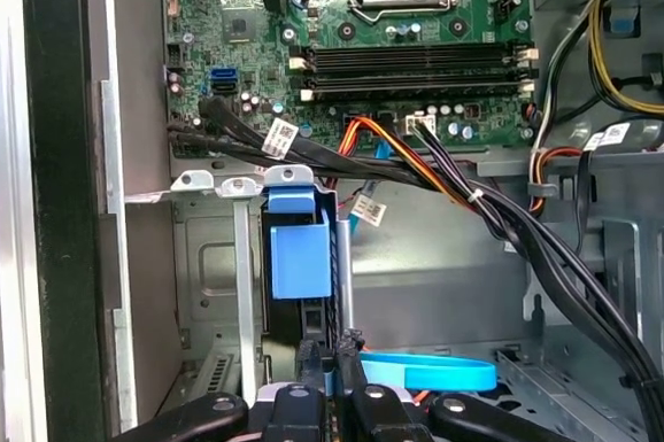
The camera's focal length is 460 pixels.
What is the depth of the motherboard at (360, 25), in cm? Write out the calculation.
Real span ≈ 24.2 cm
Endpoints: (166, 25), (530, 25)
Span in the image = 530 − 166 = 364 px
Depth = focal length × real span ÷ span in the image = 460 × 24.2 ÷ 364 = 30.6 cm
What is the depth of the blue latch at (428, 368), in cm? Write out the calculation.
Real span ≈ 1.2 cm
Endpoints: (427, 389), (429, 355)
Span in the image = √((429 − 427)² + (389 − 355)²) = 34 px
Depth = focal length × real span ÷ span in the image = 460 × 1.2 ÷ 34 = 16.2 cm
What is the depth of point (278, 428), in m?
0.090
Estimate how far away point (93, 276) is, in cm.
14.4
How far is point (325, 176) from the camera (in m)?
0.244
